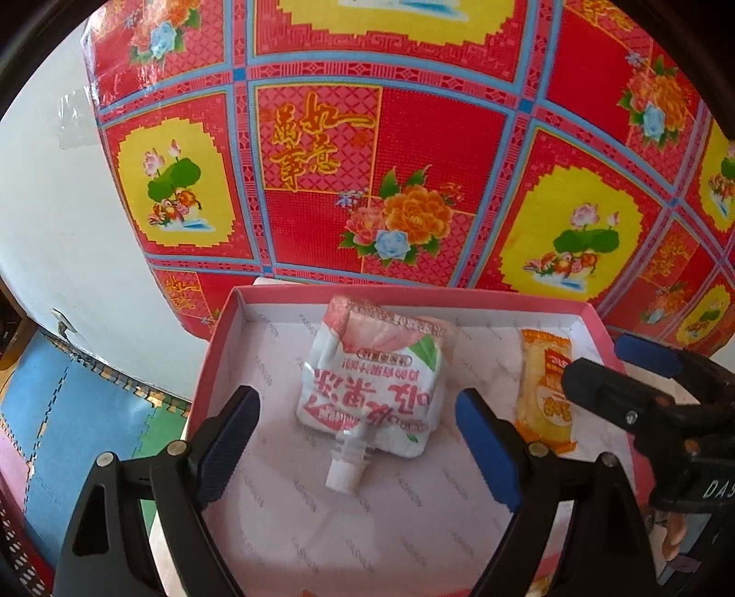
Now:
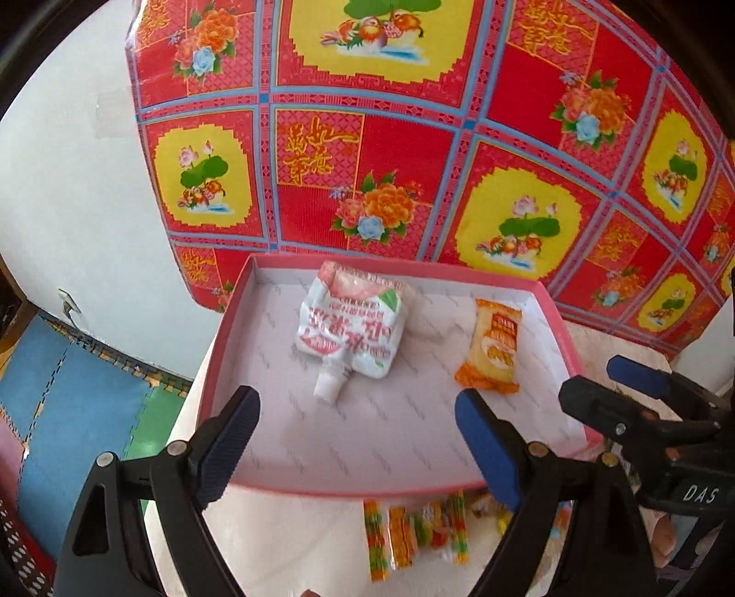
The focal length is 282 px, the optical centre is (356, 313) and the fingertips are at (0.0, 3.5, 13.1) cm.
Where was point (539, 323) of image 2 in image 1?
[589, 353]
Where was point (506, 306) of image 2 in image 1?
[554, 336]
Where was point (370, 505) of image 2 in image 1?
out of view
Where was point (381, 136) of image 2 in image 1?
[406, 118]
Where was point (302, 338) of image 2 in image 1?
[306, 407]
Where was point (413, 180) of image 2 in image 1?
[450, 180]
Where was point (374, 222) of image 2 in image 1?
[397, 237]
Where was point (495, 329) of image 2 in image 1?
[550, 374]
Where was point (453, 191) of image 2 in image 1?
[502, 195]
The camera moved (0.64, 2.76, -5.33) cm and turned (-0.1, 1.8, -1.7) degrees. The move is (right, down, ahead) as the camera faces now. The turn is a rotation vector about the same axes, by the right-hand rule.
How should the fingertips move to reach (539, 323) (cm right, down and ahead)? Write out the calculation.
In image 1: (589, 353)
Lens distortion: too large to triangulate
Depth by eye ≈ 22.5 cm
Right of the camera ≈ 17.3 cm
Down from the camera ≈ 1.0 cm
From the fingertips = (right, down, depth) - fingertips = (17.3, 1.0, 22.5) - (0.0, 3.5, 13.1) = (17.3, -2.5, 9.4) cm
Between the fingers? no
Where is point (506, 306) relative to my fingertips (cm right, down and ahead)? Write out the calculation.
In image 1: (554, 336)
Lens distortion: too large to triangulate
Depth by eye ≈ 22.9 cm
Right of the camera ≈ 13.6 cm
Down from the camera ≈ -0.6 cm
From the fingertips = (right, down, depth) - fingertips = (13.6, -0.6, 22.9) - (0.0, 3.5, 13.1) = (13.6, -4.1, 9.8) cm
Between the fingers? no
